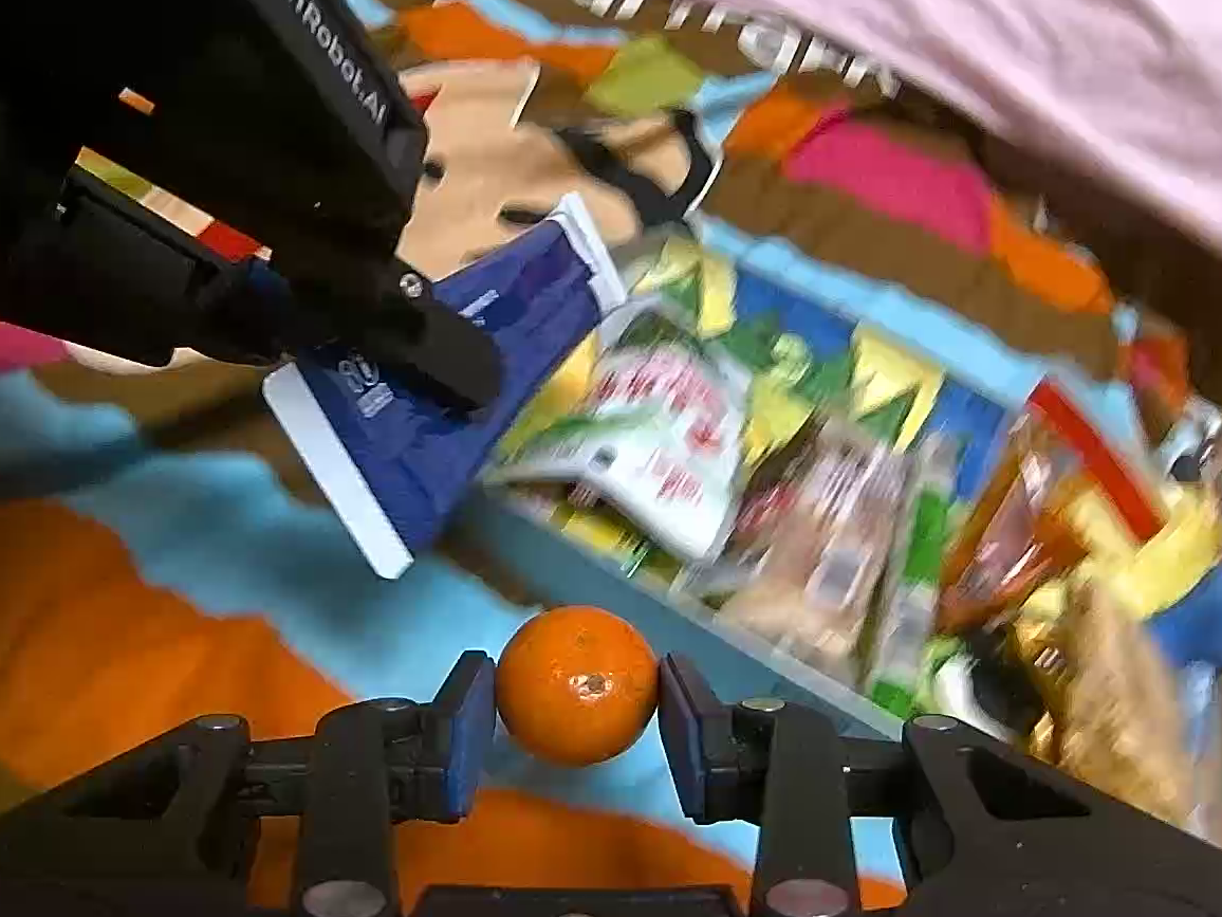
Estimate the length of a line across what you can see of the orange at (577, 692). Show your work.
True size ≈ 2.9 cm
Opposite edges: (577, 606), (577, 767)
Size in pixels = 767 - 606 = 161 px
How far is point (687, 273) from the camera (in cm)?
42.3
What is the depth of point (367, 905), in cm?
5.5
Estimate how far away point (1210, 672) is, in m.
0.245
